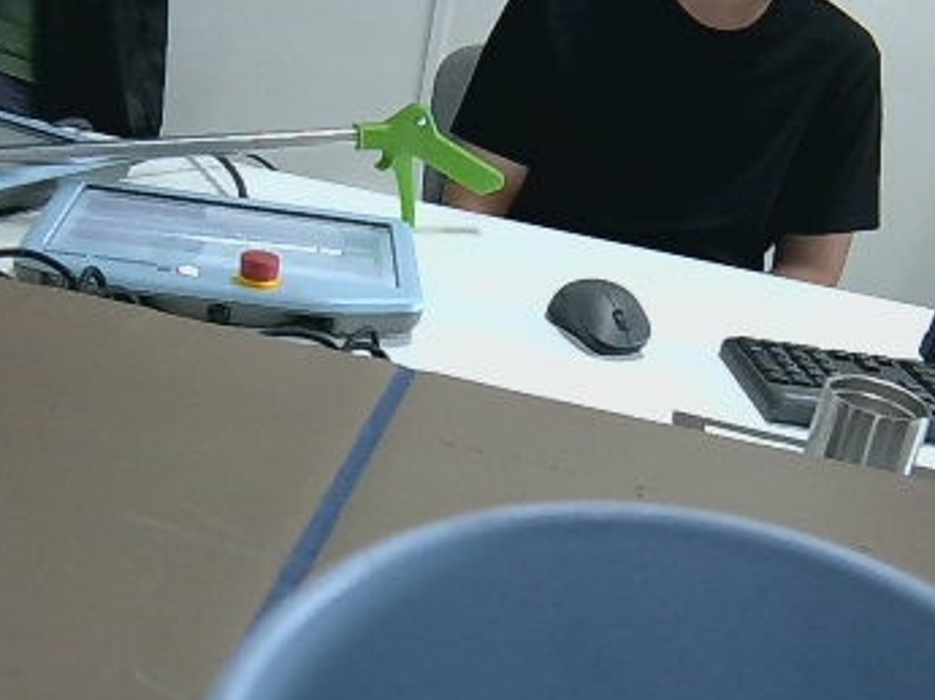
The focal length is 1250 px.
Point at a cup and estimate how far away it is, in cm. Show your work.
Location: (871, 421)
Opposite edges: (816, 410), (925, 433)
Span in the image = sqrt((925 - 816)^2 + (433 - 410)^2) = 111 px
Physical span: about 5.6 cm
Depth = focal length * physical span / span in the image = 1250 * 5.6 / 111 = 63.1 cm
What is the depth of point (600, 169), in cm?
145.2
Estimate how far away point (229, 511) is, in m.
0.48
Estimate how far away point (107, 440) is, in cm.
51.5
